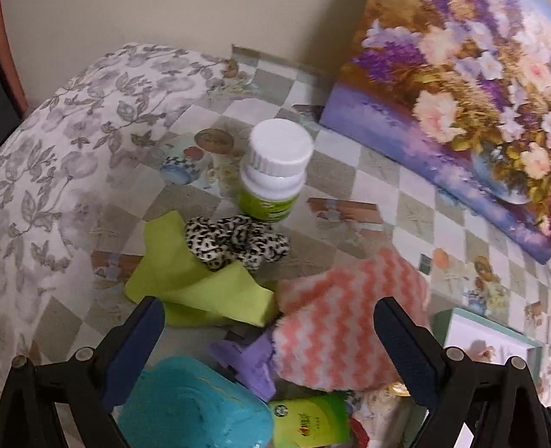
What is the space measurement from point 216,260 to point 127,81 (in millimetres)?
367

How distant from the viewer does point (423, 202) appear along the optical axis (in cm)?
33.1

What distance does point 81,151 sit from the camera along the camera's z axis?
0.270 m

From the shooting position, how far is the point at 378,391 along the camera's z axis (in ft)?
0.686

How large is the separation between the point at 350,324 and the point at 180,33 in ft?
1.819

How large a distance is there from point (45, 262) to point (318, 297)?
0.281m

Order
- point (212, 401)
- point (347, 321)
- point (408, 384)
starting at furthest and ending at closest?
point (347, 321) → point (212, 401) → point (408, 384)

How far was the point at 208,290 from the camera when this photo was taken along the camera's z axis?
0.613 feet

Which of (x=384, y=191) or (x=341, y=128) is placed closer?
(x=384, y=191)

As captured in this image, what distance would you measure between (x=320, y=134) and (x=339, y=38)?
18.0cm

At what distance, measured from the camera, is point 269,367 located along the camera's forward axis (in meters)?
0.174

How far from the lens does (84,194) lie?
0.246m

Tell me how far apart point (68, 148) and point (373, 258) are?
394 mm

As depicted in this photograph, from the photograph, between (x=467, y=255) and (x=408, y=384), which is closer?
(x=408, y=384)

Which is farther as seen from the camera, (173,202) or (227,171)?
(227,171)

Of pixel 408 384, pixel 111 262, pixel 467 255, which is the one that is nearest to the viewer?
pixel 408 384

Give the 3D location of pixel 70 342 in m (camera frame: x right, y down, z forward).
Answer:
(-0.195, 0.114, 0.174)

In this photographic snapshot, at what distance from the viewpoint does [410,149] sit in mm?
335

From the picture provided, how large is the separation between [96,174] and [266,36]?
35.1 centimetres

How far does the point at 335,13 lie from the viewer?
11.93 inches

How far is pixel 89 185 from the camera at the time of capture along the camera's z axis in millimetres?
252

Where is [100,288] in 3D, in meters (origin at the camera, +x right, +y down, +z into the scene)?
(-0.169, 0.062, 0.207)

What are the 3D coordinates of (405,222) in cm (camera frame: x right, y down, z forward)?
(16.7, -0.2, 30.7)
